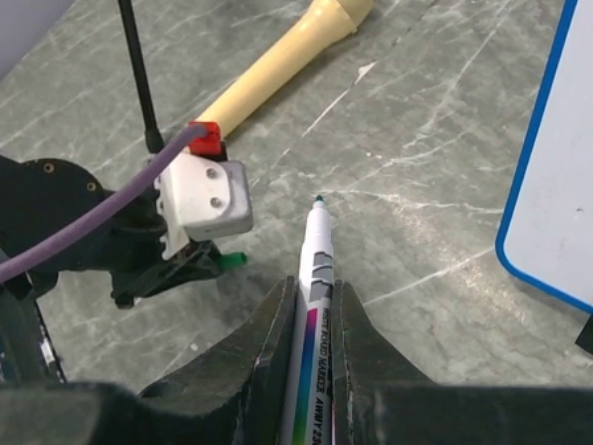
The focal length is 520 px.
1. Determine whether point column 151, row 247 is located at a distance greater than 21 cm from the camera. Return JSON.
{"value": true}
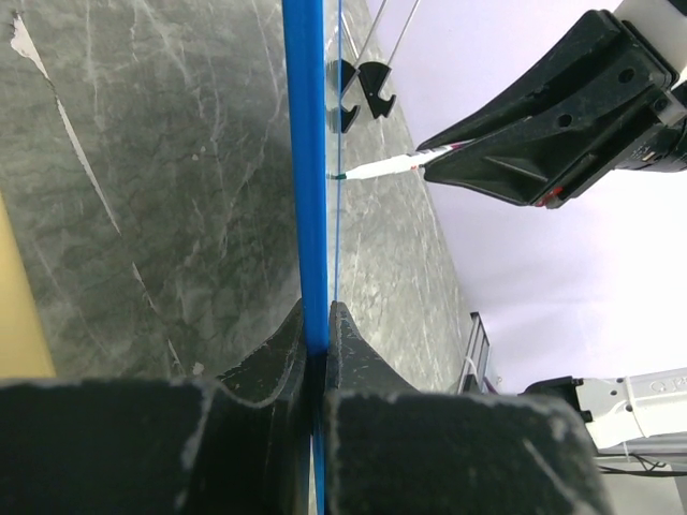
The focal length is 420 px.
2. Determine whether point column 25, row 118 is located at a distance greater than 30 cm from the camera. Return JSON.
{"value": false}
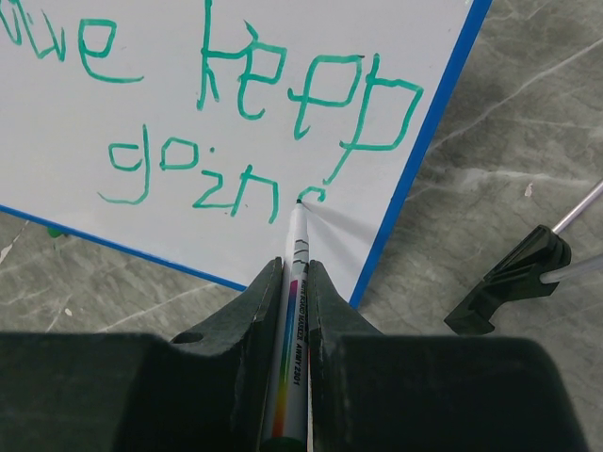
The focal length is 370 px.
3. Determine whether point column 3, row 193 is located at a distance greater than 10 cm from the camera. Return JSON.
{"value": true}
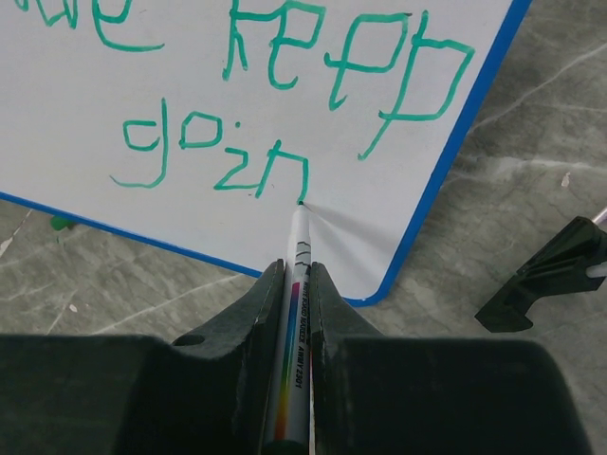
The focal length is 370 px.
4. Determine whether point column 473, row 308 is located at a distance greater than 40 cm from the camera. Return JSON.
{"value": false}
